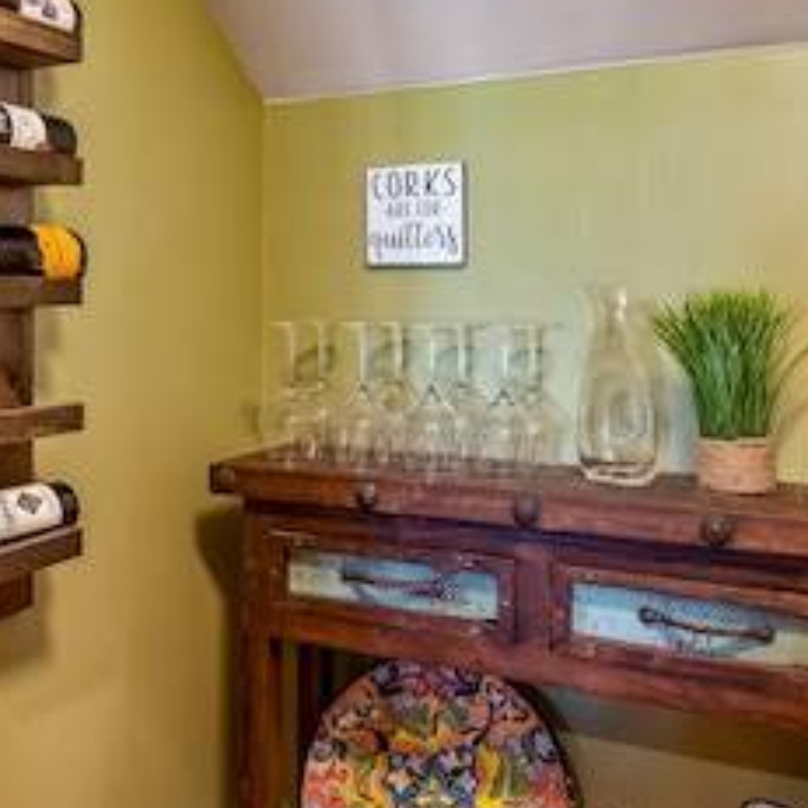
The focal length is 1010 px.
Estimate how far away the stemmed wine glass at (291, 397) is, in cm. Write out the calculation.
Edge pixels: (302, 321), (288, 454)
True span ≈ 22.1 cm
Span in pixels = √((302 - 288)² + (454 - 321)²) = 134 px
Depth = focal length × true span / span in pixels = 1010 × 22.1 / 134 = 166.6 cm
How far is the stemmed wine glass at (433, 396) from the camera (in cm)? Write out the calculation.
Edge pixels: (435, 325), (435, 468)
True span ≈ 22.1 cm
Span in pixels = 468 - 325 = 143 px
Depth = focal length × true span / span in pixels = 1010 × 22.1 / 143 = 156.1 cm
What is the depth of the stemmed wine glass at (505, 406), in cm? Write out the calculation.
Edge pixels: (506, 325), (506, 466)
True span ≈ 21.6 cm
Span in pixels = 466 - 325 = 141 px
Depth = focal length × true span / span in pixels = 1010 × 21.6 / 141 = 154.7 cm
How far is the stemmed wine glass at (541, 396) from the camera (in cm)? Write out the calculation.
Edge pixels: (535, 325), (556, 464)
True span ≈ 21.5 cm
Span in pixels = √((556 - 535)² + (464 - 325)²) = 141 px
Depth = focal length × true span / span in pixels = 1010 × 21.5 / 141 = 154.0 cm
